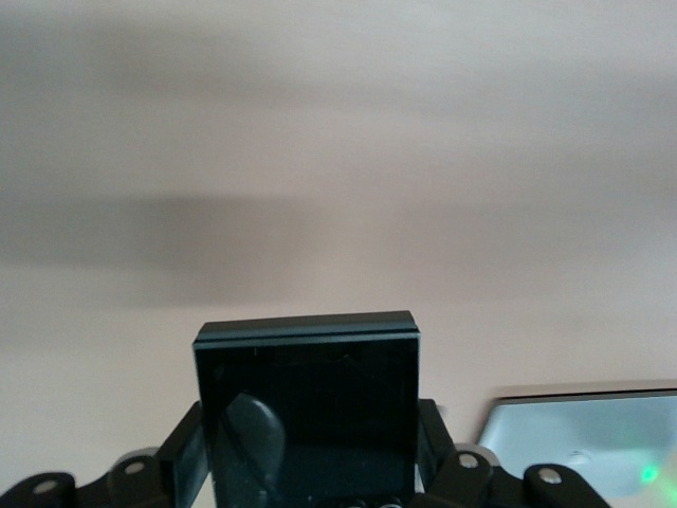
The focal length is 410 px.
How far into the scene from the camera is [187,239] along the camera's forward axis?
0.299m

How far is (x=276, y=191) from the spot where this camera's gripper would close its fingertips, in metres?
0.173

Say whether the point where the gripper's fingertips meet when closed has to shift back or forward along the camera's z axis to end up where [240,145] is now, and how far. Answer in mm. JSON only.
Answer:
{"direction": "forward", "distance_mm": 108}

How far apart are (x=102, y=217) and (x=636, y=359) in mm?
550

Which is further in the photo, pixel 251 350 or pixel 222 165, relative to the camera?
pixel 222 165

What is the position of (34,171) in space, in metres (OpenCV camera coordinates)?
(-0.196, -0.055, 0.259)

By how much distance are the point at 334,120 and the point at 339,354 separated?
0.193 metres

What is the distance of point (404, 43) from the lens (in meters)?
0.259

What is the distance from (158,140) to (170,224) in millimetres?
60

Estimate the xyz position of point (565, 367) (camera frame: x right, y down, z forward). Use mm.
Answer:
(246, 120, 448)

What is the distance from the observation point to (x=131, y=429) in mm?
384

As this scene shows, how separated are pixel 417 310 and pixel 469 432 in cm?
20.6

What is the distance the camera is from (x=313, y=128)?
275 mm

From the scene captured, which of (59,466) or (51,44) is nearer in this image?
(51,44)

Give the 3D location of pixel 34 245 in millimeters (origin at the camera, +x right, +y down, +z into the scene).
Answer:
(-213, -9, 282)

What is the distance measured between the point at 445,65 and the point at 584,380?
39.0 centimetres

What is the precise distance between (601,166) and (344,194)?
211 millimetres

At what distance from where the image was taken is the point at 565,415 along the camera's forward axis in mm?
471

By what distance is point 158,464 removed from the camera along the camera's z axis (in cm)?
11.5

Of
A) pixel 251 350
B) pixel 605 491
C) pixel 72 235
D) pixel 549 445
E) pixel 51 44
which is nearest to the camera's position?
pixel 251 350

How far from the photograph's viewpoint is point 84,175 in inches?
10.43

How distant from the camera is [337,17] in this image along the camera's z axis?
245 millimetres

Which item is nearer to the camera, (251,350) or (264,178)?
(251,350)

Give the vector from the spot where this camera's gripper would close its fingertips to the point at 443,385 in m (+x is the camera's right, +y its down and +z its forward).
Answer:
(0.117, 0.071, 0.263)

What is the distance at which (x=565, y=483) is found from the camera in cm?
9.6

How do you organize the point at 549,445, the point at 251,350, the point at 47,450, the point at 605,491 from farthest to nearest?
the point at 605,491 > the point at 549,445 > the point at 47,450 > the point at 251,350

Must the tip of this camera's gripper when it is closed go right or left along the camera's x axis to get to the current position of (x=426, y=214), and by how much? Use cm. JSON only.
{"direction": "right", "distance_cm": 7.7}
